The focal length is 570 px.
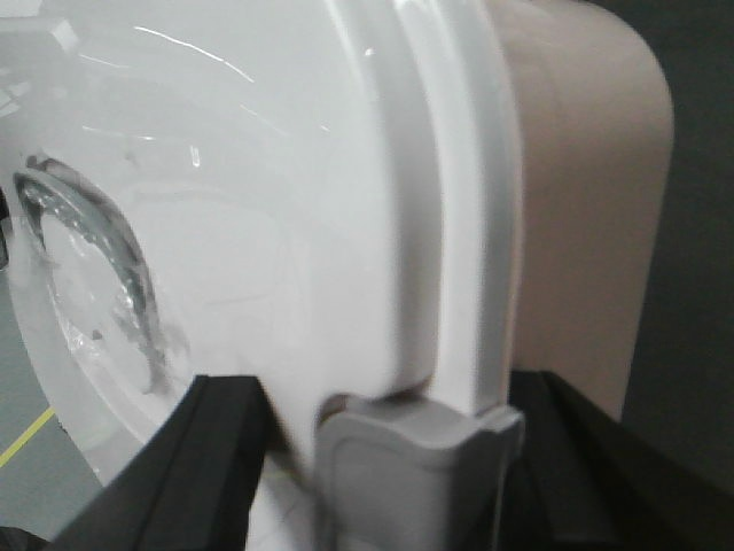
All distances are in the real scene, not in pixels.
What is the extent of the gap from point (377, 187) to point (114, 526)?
2.06 inches

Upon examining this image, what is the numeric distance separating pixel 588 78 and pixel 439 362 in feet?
0.168

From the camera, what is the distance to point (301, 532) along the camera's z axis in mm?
111

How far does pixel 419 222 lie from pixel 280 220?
27 mm

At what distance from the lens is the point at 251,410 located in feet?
0.316

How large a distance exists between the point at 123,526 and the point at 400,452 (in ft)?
0.116

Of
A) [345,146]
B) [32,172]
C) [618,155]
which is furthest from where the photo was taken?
[32,172]

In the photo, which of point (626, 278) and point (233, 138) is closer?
point (233, 138)

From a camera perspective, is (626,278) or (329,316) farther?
(626,278)

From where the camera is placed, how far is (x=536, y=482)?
0.256 ft

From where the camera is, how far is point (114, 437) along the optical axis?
23.8 cm

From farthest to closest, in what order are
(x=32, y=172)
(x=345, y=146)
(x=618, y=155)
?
(x=32, y=172), (x=618, y=155), (x=345, y=146)

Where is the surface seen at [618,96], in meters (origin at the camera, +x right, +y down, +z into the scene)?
(0.042, -0.027, 0.096)

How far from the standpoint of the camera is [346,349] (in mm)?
86

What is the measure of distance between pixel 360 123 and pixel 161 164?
0.201 feet

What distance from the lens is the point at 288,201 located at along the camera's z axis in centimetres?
9.0

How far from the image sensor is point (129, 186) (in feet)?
0.444

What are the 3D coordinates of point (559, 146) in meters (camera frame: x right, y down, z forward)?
(0.029, -0.017, 0.087)

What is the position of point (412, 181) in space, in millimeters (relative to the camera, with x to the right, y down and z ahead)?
(6, -10, 74)

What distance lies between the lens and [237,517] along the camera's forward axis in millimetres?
81

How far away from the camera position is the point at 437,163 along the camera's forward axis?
7.5cm

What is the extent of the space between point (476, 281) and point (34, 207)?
16.2 centimetres

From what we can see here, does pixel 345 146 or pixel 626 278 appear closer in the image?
pixel 345 146
